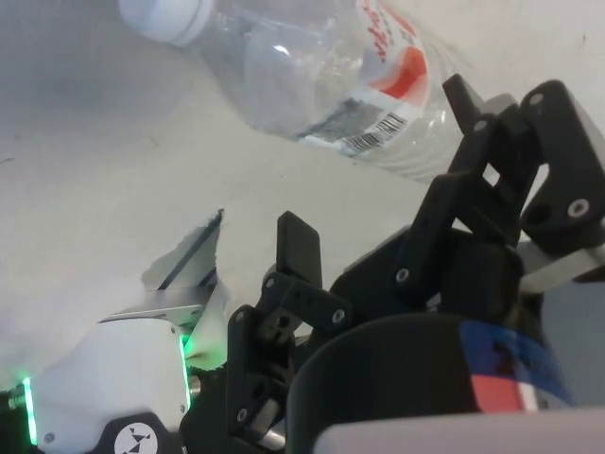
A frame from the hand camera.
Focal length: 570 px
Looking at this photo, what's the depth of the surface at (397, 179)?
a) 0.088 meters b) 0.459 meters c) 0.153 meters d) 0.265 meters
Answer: b
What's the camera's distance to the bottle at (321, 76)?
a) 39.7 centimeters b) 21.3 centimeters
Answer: b
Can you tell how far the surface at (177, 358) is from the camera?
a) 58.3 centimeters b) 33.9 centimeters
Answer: a
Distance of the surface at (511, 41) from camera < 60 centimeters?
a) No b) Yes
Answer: b
